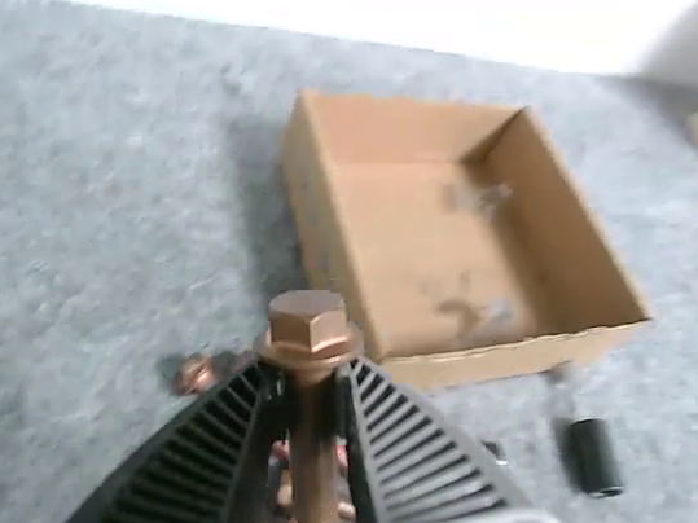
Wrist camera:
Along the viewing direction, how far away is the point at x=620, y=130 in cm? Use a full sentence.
In camera coordinates, the point at x=620, y=130 has a depth of 50.8cm.

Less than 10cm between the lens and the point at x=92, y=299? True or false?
False.

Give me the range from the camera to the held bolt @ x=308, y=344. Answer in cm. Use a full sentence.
Along the camera's viewing axis, the held bolt @ x=308, y=344 is 11.5cm out.

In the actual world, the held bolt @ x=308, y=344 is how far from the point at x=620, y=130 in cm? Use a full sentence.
Measured in 3D, the distance from the held bolt @ x=308, y=344 to the point at x=620, y=130 is 47.7cm.

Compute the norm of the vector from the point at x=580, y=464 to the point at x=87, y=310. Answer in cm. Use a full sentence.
From the point at x=580, y=464 to the point at x=87, y=310 it is 24.7cm.

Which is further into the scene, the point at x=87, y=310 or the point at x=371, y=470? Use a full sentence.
Depth comparison of the point at x=87, y=310 and the point at x=371, y=470: the farther is the point at x=87, y=310.

